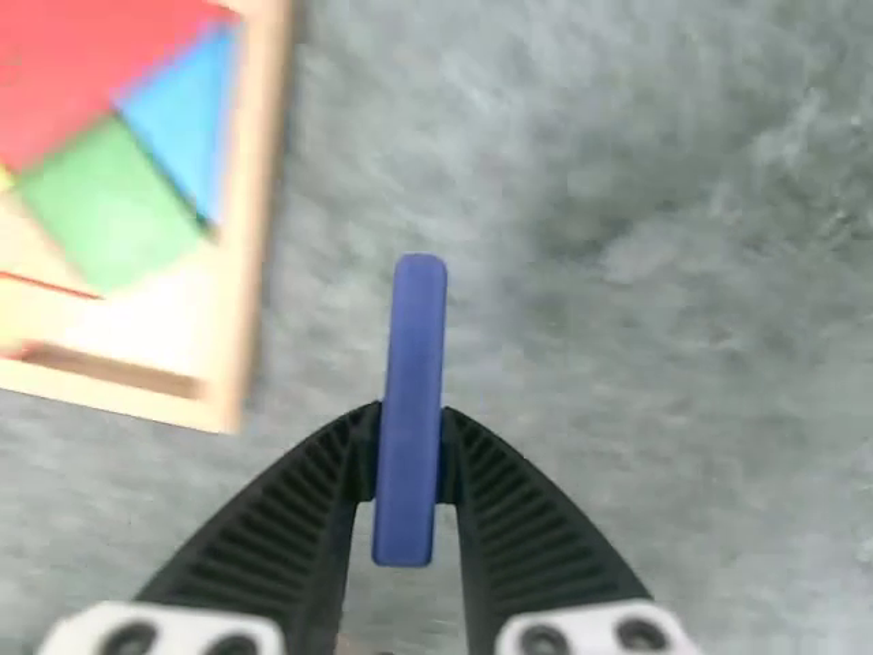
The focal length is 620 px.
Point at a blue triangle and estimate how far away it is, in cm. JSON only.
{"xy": [178, 109], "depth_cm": 15.1}
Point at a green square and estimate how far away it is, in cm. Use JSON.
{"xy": [119, 221], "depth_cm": 16.2}
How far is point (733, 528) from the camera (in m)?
0.205
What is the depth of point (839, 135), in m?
0.159
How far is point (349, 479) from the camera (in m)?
0.107
